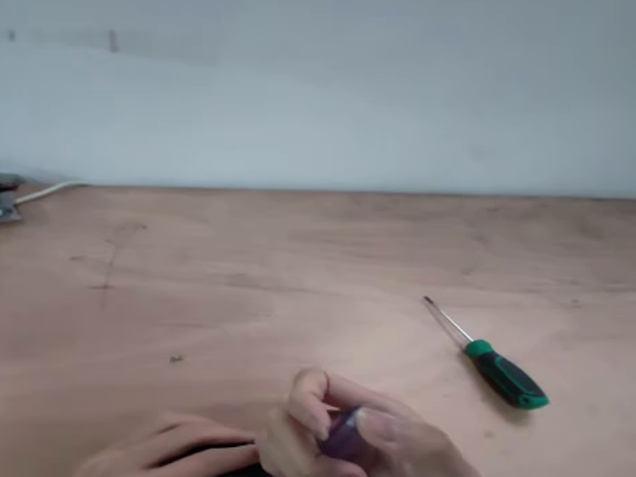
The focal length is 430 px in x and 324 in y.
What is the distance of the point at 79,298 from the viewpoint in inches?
13.67

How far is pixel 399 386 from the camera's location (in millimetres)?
334

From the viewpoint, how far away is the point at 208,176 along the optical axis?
0.52 meters

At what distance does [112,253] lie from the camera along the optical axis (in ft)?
1.33

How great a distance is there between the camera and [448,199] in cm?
61.9

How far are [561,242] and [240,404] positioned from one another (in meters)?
0.47

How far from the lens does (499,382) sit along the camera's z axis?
1.134 feet

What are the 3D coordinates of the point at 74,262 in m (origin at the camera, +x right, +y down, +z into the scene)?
(-0.234, 0.027, 0.383)

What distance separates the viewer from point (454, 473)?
6.16 inches

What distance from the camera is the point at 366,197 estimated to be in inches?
22.82

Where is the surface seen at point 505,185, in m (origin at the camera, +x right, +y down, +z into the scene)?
(0.236, -0.080, 0.648)

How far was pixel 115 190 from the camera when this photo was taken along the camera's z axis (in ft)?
1.62

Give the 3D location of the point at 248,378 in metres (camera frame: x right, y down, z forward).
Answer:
(-0.053, 0.144, 0.309)
